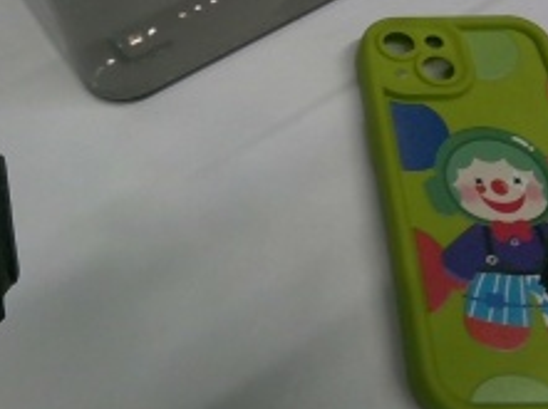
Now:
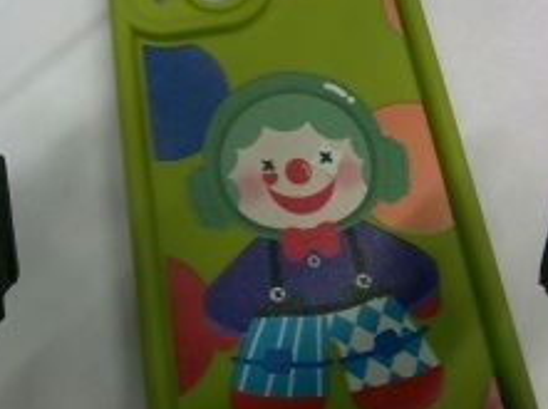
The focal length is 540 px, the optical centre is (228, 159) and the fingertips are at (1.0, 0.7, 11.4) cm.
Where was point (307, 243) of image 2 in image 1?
[509, 231]
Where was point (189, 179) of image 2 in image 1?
[426, 183]
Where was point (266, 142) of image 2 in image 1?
[476, 167]
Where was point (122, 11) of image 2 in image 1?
[377, 78]
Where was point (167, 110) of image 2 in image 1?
[408, 140]
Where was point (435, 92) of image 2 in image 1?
out of view
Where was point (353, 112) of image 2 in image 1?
[533, 156]
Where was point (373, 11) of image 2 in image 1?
[541, 97]
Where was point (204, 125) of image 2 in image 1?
[434, 152]
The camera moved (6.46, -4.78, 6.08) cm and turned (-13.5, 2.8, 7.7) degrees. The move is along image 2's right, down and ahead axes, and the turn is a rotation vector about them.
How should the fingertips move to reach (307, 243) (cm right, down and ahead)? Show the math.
Same point in image 1: (509, 231)
Lens distortion: small
With the camera's turn undone = (509, 231) rotated by (13.5, -2.8, -7.7) degrees = (476, 67)
Disparity in y = 67 − 243 = -176 px
Pixels from centre = 67 − 159 = -92 px
Depth = (focal length × move down − pixels from centre × move ahead) ÷ disparity = (540 × (-4.78) − (-92) × 6.08) ÷ (-176) = (-2581.2 − (-559.36)) ÷ (-176) = -2021.84 ÷ (-176) = 11.5 cm
Right of the camera = (x − centre x) × depth ÷ focal length = (307 − 228) × 11.5 ÷ 540 = 1.7 cm
Down from the camera = (y − centre y) × depth ÷ focal length = (243 − 159) × 11.5 ÷ 540 = 1.8 cm
From the fingertips = (right, down, depth) − fingertips = (1.7, 1.8, 11.5) − (1.0, 0.7, 11.4) = (0.7, 1.1, 0.1) cm
Between the fingers? maybe
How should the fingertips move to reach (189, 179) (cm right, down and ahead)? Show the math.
Same point in image 1: (426, 183)
Lens distortion: small
With the camera's turn undone = (426, 183) rotated by (13.5, -2.8, -7.7) degrees = (394, 30)
Disparity in x = 394 − 189 = 205 px
Pixels from centre = 394 − 228 = 166 px
Depth = (focal length × move right − pixels from centre × move ahead) ÷ disparity = (540 × 6.46 − 166 × 6.08) ÷ 205 = (3488.4 − 1009.28) ÷ 205 = 2479.12 ÷ 205 = 12.1 cm
Right of the camera = (x − centre x) × depth ÷ focal length = (189 − 228) × 12.1 ÷ 540 = -0.9 cm
Down from the camera = (y − centre y) × depth ÷ focal length = (179 − 159) × 12.1 ÷ 540 = 0.4 cm
From the fingertips = (right, down, depth) − fingertips = (-0.9, 0.4, 12.1) − (1.0, 0.7, 11.4) = (-1.9, -0.3, 0.7) cm
Between the fingers? maybe
